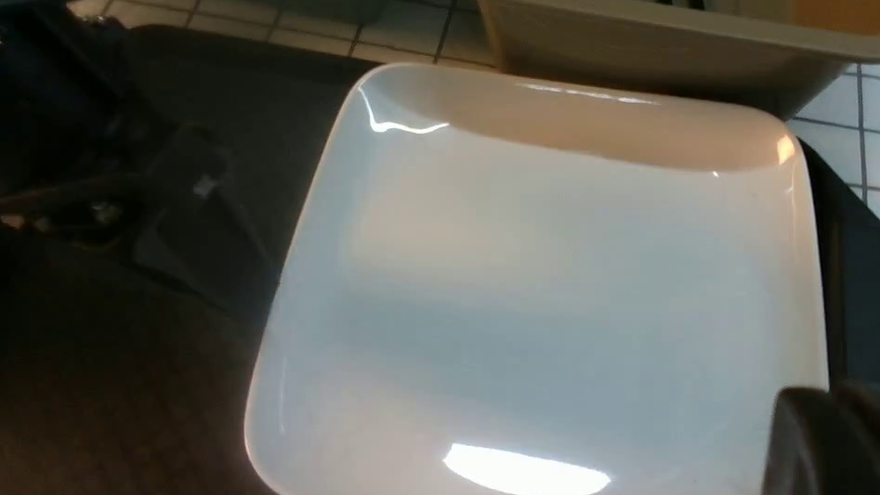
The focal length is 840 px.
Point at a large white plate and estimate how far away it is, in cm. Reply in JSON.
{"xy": [543, 300], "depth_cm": 39.1}
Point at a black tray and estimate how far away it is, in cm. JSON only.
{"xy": [97, 419], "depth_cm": 34.9}
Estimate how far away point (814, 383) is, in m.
0.37
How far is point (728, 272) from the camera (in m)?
0.41
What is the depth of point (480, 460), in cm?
34.9
